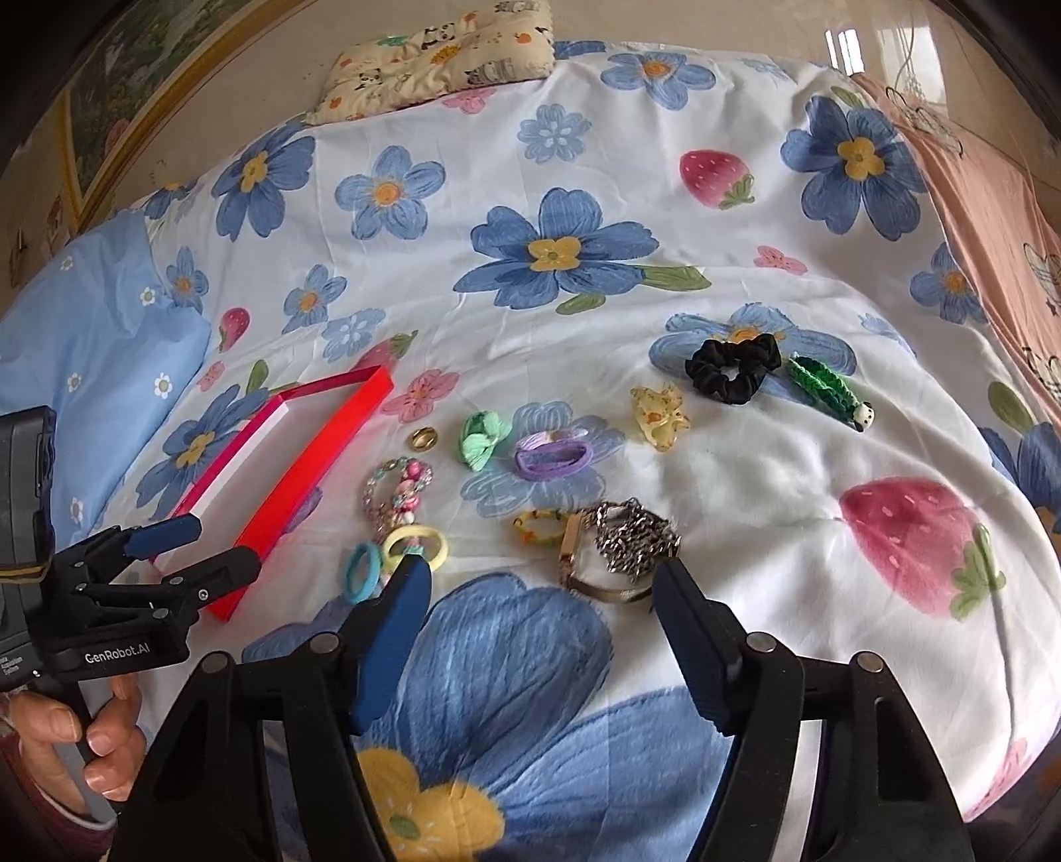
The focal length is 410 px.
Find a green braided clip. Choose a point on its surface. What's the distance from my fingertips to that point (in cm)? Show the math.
Where the fingertips would meet: pixel (541, 566), depth ≈ 12.9 cm
Green braided clip: pixel (484, 429), depth ≈ 28.4 cm
Ahead = object depth - fingertip depth = 28.4 - 12.9 = 15.5 cm
Right of the fingertips ≈ -3.9 cm
Down from the fingertips ≈ -5.4 cm
Total distance = sqrt(ahead^2 + right^2 + down^2) = sqrt(15.5^2 + (-3.9)^2 + (-5.4)^2) = 16.9 cm
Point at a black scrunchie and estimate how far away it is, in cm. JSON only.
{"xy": [756, 357], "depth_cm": 25.6}
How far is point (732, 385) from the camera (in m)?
0.25
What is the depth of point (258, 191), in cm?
48.8
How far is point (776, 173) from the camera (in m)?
0.43
